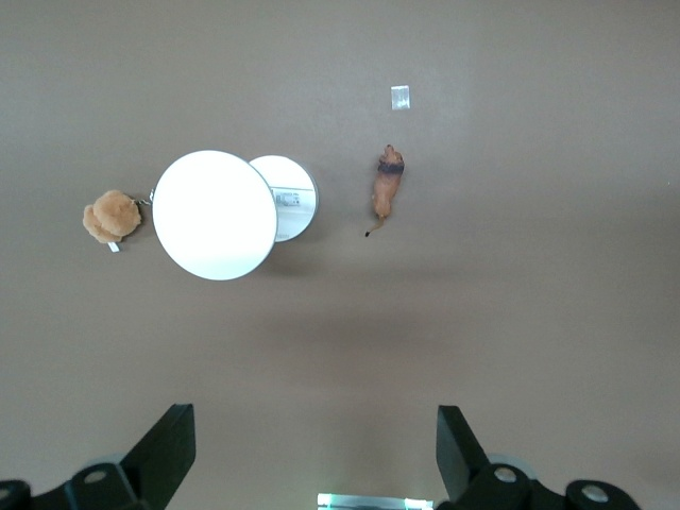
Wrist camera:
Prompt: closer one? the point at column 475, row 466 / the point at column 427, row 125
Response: the point at column 475, row 466

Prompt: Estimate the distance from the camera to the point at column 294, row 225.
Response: 575 mm

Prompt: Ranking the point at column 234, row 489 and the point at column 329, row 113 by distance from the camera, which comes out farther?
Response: the point at column 234, row 489

